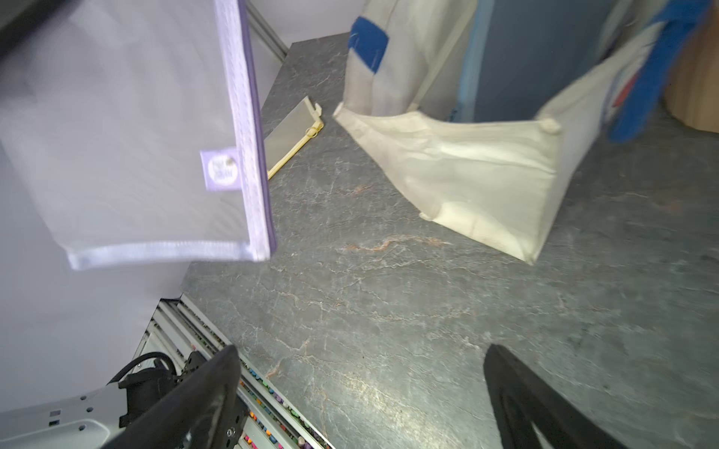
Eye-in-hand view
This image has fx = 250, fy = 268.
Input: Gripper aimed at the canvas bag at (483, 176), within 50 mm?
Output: no
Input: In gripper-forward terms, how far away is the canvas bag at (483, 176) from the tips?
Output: About 139 mm.
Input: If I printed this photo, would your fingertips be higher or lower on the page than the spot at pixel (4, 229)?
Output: Lower.
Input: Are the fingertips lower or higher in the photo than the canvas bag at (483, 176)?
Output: Lower.
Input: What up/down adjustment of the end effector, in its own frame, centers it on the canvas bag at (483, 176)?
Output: Up: 23 mm.
